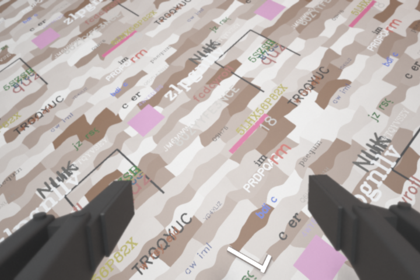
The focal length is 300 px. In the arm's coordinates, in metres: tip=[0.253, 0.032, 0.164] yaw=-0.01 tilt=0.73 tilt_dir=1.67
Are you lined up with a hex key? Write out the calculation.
Hex key: at (250, 261)
Where the gripper would land if lowered vertically: (237, 250)
Gap right in the picture ≈ 0.012 m
Gap up in the picture ≈ -0.011 m
Picture right, in the arm's axes = (cos(yaw), sin(yaw)) = (cos(-0.01), sin(-0.01)) = (1.000, -0.010)
Picture up, in the arm's axes = (-sin(yaw), cos(yaw)) = (0.010, 1.000)
Move = gap right × picture right + gap up × picture up = 0.012 × (1.000, -0.010) + (-0.011) × (0.010, 1.000) = (0.012, -0.011) m
Target = tip + move = (0.253, 0.032) + (0.012, -0.011) = (0.265, 0.021) m
Length of the move = √(0.012² + (-0.011)²) = 0.016 m
Lined up (within 0.02 m)? 0.016 < 0.02, so yes
